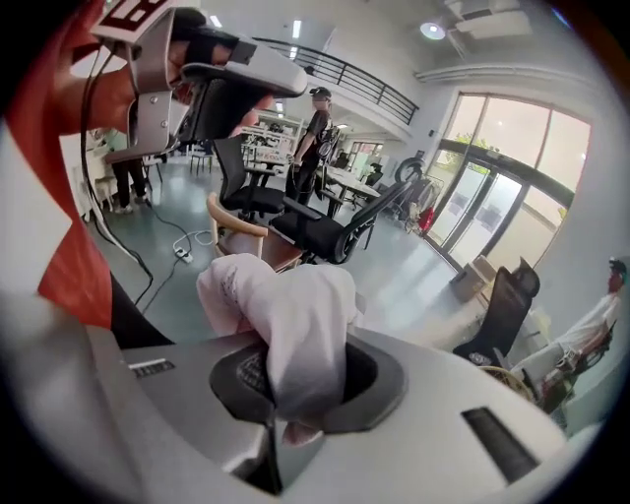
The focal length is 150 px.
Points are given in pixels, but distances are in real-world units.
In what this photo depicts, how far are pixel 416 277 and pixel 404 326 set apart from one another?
3.693 feet

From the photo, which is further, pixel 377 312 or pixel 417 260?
pixel 417 260

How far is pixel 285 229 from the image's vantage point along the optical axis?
1026mm

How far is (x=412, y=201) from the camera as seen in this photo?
143.23 inches

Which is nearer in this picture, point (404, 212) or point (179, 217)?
point (179, 217)

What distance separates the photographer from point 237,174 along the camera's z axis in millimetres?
1222

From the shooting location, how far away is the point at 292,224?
1.039 meters

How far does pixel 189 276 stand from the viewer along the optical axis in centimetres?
101.2

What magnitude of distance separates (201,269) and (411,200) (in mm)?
4811

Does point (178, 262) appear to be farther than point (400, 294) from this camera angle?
No

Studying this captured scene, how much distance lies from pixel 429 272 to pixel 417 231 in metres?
2.011

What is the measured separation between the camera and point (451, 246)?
9.664 feet

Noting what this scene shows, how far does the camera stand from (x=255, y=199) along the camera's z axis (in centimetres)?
119.6

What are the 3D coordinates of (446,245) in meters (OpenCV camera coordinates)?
(3.364, -0.113, 3.074)

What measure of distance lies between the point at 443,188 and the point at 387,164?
219.3cm

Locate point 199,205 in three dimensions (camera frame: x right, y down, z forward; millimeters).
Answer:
(-1723, -667, 1828)

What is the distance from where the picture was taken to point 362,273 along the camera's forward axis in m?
1.778
